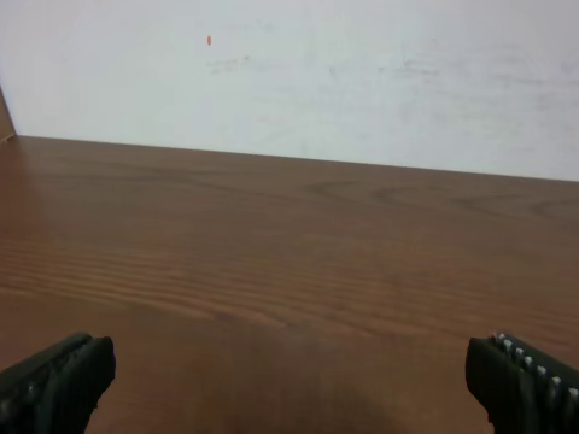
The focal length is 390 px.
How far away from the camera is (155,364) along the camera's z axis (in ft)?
0.943

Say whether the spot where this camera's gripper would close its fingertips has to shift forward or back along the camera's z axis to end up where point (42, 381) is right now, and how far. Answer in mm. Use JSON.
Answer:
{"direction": "back", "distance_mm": 21}

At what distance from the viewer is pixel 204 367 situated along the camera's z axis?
0.941ft

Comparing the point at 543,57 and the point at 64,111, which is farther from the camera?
the point at 64,111

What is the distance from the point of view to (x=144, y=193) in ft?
1.665

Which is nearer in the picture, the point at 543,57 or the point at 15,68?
the point at 543,57

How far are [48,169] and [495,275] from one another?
23.13 inches

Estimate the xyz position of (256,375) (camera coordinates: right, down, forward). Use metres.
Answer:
(-0.024, 0.114, 0.282)

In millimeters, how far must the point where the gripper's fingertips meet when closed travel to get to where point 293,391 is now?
198

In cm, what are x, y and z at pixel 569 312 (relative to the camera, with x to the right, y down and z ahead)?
(25.2, 8.6, 34.6)

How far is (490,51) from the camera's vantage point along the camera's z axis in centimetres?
51.2

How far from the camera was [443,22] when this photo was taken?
502mm

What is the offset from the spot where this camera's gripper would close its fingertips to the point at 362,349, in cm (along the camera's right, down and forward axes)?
(5.7, 6.9, 21.0)

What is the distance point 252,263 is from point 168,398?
0.511ft

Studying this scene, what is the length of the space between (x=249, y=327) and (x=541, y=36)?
512mm

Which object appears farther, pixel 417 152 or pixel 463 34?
pixel 417 152

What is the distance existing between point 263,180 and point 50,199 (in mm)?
271

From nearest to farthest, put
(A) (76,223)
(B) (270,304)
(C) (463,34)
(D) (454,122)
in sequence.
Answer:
(B) (270,304), (A) (76,223), (C) (463,34), (D) (454,122)

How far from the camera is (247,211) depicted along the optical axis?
18.78 inches

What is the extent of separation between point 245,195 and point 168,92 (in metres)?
0.223

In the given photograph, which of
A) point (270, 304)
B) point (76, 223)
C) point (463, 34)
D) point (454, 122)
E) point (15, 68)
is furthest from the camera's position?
point (15, 68)

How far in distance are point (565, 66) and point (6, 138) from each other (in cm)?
84.9

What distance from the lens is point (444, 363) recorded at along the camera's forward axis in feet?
0.970

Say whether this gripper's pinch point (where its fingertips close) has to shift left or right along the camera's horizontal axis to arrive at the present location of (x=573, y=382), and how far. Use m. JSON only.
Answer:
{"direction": "right", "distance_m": 0.051}

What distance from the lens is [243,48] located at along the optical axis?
0.550 metres

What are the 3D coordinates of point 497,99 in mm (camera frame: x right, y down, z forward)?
(291, -164, 541)

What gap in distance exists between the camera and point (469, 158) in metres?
0.590
